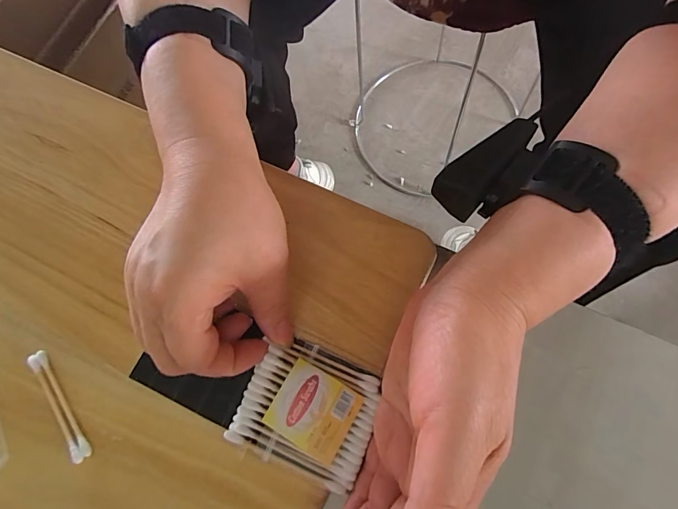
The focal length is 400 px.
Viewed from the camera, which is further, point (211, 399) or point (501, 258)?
point (211, 399)

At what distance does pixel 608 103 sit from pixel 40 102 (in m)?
0.395

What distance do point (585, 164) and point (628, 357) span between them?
0.539 feet

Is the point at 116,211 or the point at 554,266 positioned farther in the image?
the point at 116,211

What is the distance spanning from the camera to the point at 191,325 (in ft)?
0.629

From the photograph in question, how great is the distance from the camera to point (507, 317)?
6.77 inches

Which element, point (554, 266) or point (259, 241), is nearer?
point (554, 266)

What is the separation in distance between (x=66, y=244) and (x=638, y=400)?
39.9 centimetres

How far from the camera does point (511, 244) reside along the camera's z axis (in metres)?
0.182

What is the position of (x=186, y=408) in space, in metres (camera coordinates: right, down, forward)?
(-0.089, 0.089, 0.242)

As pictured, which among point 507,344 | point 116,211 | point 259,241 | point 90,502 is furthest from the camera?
point 116,211

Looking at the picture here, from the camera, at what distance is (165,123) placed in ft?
0.704

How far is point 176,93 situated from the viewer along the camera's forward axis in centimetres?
21.2

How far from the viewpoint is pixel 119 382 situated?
24.8 centimetres

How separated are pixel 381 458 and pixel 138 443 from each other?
0.139 meters

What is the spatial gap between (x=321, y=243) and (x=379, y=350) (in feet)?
0.249

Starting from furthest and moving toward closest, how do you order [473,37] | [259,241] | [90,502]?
[473,37] > [90,502] > [259,241]

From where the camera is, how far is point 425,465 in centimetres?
15.2

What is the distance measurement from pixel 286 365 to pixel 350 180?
635 millimetres

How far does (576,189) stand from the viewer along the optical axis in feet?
0.600

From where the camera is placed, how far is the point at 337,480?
0.720 feet

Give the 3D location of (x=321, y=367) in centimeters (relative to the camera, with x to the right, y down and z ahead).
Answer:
(-0.9, 6.4, 23.1)

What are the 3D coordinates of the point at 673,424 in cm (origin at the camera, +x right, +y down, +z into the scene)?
(21.6, 10.9, 25.9)
